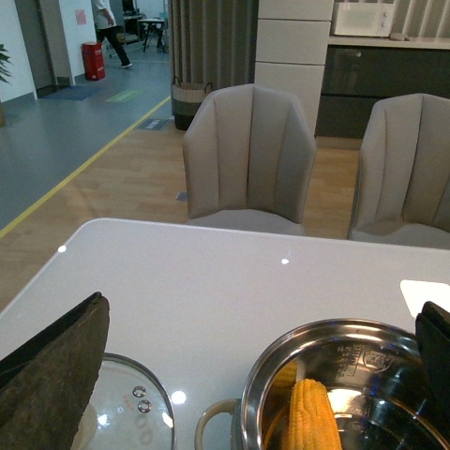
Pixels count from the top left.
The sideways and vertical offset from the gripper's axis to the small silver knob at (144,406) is 11.0 centimetres left and 35.0 centimetres down.
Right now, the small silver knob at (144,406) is 42.5 centimetres from the gripper tips.
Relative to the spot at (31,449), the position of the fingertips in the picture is higher.
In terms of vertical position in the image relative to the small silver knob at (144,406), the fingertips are further up.
